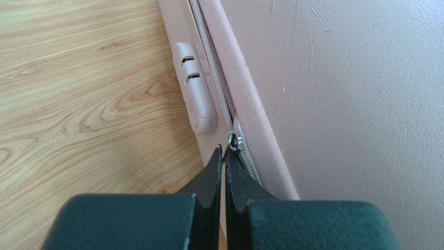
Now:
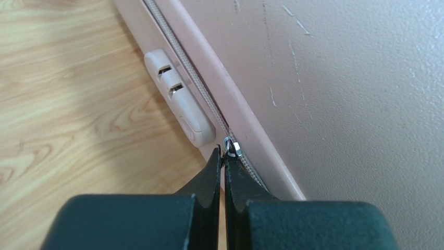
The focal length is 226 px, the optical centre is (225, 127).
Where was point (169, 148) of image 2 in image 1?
[147, 147]
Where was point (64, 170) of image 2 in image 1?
[32, 173]
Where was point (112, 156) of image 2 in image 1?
[88, 156]
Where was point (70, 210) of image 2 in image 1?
on the gripper
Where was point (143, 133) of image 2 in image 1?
[119, 132]
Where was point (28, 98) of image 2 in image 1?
out of view
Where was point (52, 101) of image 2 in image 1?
[14, 98]
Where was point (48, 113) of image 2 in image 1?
[9, 111]
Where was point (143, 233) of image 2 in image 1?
on the gripper
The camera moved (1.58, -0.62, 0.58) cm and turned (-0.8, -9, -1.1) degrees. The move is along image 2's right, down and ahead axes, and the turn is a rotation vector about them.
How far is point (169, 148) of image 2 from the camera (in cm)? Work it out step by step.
In image 1: (147, 147)
Lens distortion: small
Without the rotation = (147, 147) rotated by (0.8, 9, 1.1) degrees = (185, 142)
Shift in x = 185 - 169 = 16 px
Pixels from centre = 185 - 225 = -40 px
Depth = (focal length * move right - pixels from centre * move ahead) / shift = (226 * 1.58 - (-40) * 0.58) / 16 = (357.08 - (-23.2)) / 16 = 380.28 / 16 = 23.8 cm
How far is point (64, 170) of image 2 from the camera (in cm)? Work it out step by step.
In image 1: (32, 173)
Lens distortion: small
Without the rotation = (32, 173) rotated by (0.8, 9, 1.1) degrees = (86, 162)
Shift in x = 86 - 64 = 22 px
Pixels from centre = 86 - 225 = -139 px
Depth = (focal length * move right - pixels from centre * move ahead) / shift = (226 * 1.58 - (-139) * 0.58) / 22 = (357.08 - (-80.62)) / 22 = 437.7 / 22 = 19.9 cm
